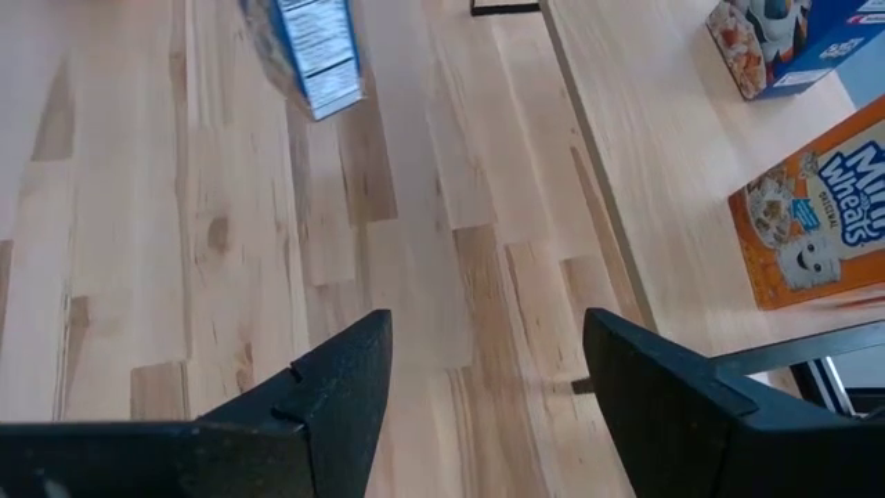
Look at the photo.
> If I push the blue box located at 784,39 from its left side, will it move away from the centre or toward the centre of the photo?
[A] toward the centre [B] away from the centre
[B] away from the centre
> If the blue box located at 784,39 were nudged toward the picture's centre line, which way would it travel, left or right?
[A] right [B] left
[B] left
